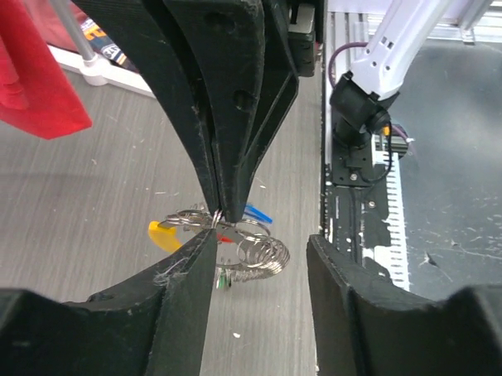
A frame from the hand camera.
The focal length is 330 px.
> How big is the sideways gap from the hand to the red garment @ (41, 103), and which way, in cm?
Left: 26.7 centimeters
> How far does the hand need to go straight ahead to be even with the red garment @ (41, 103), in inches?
About 9.9 inches
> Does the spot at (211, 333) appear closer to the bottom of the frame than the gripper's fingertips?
Yes
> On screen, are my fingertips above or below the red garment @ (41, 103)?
Below
